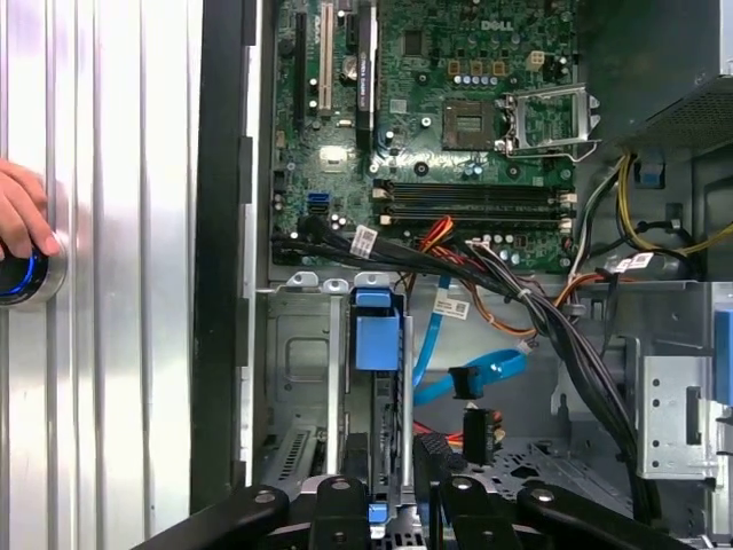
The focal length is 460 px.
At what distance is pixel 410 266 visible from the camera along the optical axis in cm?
30.0

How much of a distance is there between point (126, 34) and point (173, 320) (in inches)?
9.73

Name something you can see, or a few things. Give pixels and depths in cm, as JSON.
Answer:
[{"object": "round blue-lit button", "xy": [18, 277], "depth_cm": 34.7}]

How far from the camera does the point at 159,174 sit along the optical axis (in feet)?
1.258

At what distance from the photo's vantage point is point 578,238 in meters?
0.372

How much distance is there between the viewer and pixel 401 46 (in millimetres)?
371

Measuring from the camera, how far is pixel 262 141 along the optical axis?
31.4 cm

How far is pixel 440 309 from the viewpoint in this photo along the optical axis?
1.067 feet

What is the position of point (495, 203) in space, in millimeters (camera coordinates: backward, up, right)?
(-359, 60, 104)

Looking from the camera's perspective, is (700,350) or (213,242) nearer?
(213,242)

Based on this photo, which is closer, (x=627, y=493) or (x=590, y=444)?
(x=627, y=493)

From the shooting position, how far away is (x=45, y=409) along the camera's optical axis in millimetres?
377

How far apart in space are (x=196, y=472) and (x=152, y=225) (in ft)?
0.806

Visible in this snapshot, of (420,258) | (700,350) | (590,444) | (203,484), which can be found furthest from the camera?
(590,444)

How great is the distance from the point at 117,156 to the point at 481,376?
1.154 ft

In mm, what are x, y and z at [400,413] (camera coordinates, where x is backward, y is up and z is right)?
(-235, -69, 19)

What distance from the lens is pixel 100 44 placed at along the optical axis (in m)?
0.384

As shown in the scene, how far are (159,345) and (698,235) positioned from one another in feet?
1.512
